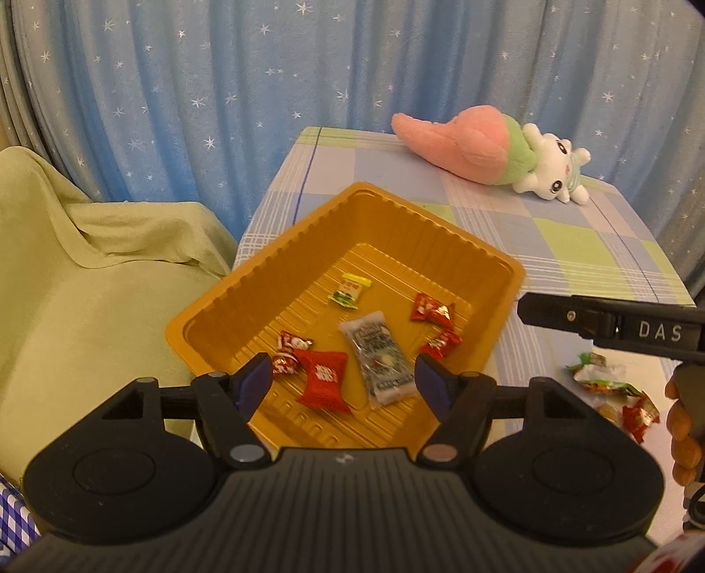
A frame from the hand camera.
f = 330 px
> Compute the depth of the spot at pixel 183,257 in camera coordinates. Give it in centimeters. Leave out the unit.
81.1
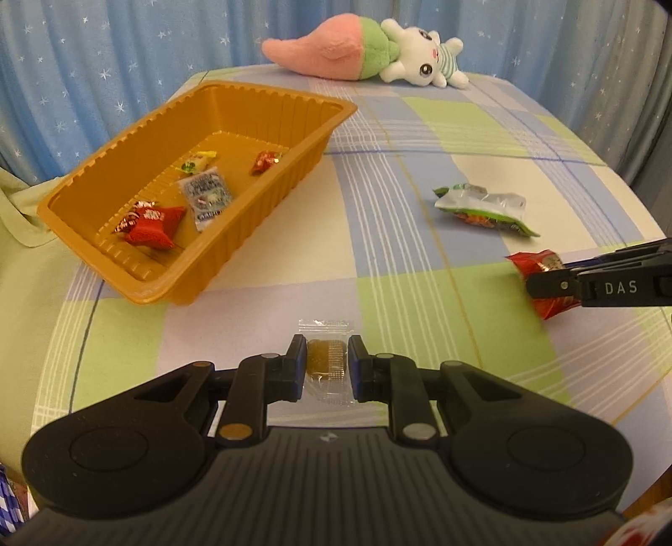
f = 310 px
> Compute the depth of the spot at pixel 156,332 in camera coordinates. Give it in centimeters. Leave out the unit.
20.3
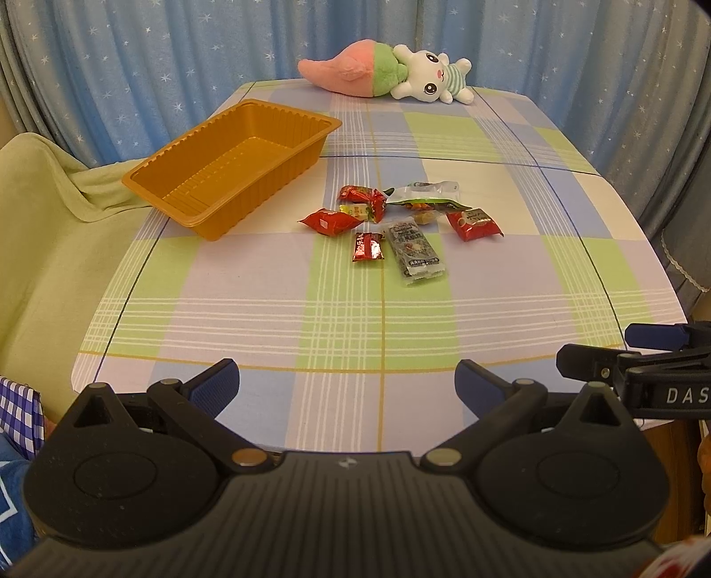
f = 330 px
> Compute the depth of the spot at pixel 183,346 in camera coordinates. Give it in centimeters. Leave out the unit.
30.4
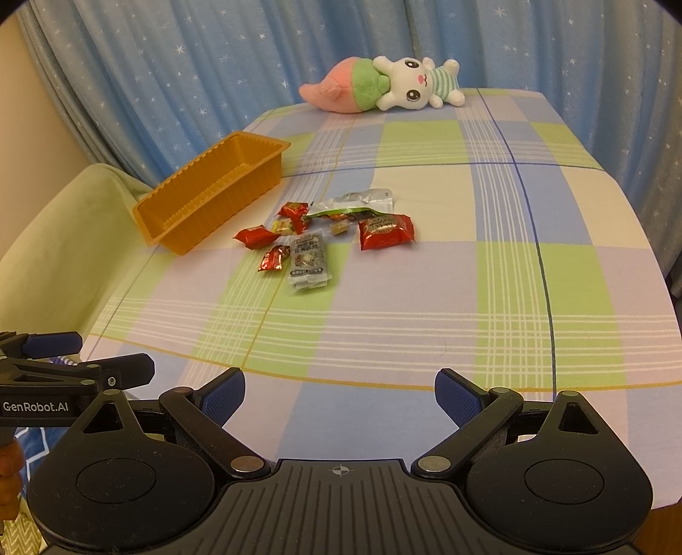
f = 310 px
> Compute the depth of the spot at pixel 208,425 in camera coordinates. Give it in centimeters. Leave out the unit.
6.9
